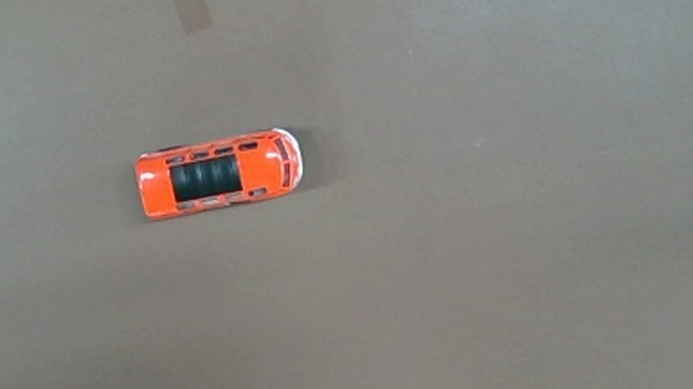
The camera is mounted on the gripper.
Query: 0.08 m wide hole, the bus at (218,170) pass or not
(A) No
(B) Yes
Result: (B)
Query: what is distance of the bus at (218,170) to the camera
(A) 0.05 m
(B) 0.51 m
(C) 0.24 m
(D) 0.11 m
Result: (B)
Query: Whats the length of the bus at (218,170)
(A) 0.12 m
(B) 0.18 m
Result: (A)
